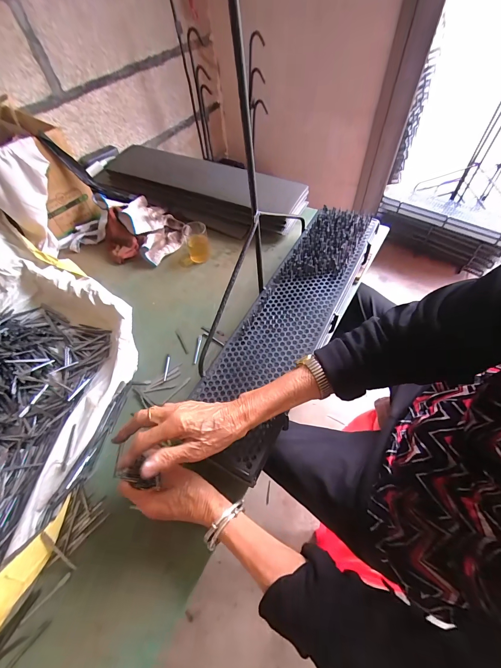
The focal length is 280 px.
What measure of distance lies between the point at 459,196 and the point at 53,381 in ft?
5.845

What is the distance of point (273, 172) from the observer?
1.517 meters

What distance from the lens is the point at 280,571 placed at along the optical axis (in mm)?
298

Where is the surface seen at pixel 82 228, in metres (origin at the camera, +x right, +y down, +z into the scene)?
(-0.458, -0.287, 0.768)

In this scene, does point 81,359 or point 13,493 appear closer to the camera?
point 13,493

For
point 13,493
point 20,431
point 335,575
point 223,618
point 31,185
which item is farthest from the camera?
point 223,618

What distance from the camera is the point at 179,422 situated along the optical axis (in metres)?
0.329

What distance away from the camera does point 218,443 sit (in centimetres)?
33.3

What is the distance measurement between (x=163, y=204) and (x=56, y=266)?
330 millimetres

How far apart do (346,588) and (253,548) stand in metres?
0.099

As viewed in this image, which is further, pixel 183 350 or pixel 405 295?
pixel 405 295

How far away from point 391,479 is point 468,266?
1.375 metres

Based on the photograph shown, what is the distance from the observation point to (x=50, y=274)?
2.039 ft

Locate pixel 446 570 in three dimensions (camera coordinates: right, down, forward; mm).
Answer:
(224, 270, 323)

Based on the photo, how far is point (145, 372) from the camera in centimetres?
54.6

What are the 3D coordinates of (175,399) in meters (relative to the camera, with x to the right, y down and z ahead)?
(-0.134, 0.117, 0.505)

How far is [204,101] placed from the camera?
115.2 cm

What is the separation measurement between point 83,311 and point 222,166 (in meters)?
0.534

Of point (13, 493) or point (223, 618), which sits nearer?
point (13, 493)

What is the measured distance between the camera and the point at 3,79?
2.476 ft

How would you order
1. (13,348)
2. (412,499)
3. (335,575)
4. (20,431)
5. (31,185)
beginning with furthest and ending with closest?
1. (31,185)
2. (13,348)
3. (20,431)
4. (412,499)
5. (335,575)

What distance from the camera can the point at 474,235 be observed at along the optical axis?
1299 mm

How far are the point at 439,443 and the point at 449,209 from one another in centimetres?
150.7
